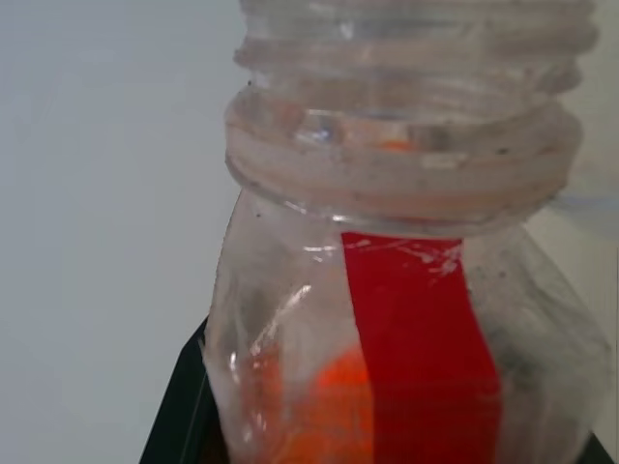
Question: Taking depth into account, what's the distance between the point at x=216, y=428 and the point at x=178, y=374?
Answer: 1.2 centimeters

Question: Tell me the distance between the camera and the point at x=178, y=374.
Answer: Roughly 6.7 centimeters.

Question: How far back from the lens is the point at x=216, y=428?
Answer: Its depth is about 6.1 centimeters.

